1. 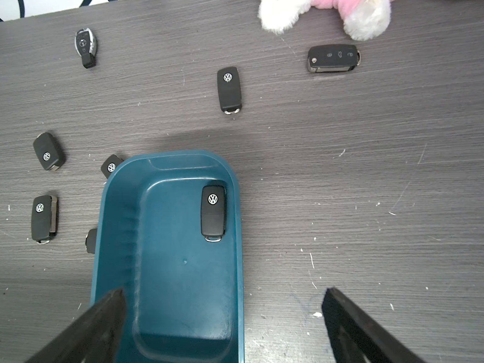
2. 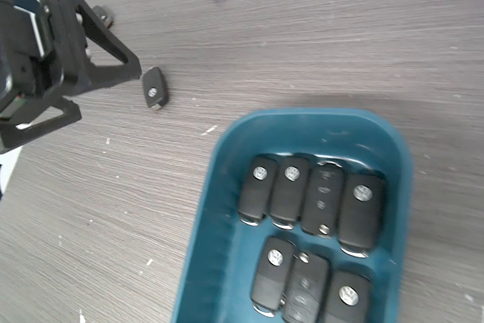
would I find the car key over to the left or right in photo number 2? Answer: left
